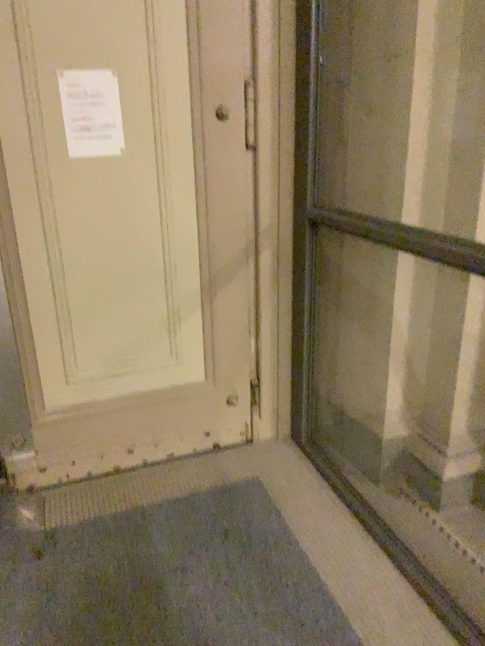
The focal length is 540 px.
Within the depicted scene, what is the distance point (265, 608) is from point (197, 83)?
1886 mm

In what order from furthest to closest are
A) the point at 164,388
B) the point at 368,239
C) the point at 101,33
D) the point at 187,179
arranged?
the point at 164,388
the point at 187,179
the point at 101,33
the point at 368,239

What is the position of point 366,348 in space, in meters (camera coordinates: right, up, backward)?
(0.54, -0.14, -2.31)

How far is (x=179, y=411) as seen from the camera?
2.48 meters

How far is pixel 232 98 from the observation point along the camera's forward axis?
213 centimetres

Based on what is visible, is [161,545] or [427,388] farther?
[427,388]

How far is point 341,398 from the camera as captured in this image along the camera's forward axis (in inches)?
99.3

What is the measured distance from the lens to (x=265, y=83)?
85.0 inches

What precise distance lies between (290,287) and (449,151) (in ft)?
2.83

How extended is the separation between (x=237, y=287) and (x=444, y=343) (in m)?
0.90

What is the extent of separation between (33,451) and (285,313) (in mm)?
1257

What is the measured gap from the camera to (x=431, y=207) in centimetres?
203

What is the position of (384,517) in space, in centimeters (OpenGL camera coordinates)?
(58, -82, -219)

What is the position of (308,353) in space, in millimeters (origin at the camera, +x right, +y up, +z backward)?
(326, -183, -2619)

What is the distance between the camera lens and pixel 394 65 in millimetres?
1898

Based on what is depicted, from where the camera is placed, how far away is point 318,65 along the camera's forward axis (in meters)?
2.20

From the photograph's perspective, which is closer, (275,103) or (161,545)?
(161,545)

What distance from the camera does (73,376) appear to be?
227cm

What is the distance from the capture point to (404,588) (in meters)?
1.80

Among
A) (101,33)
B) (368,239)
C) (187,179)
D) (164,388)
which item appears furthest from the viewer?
(164,388)

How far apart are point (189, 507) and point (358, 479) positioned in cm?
76

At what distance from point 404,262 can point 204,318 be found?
876 mm
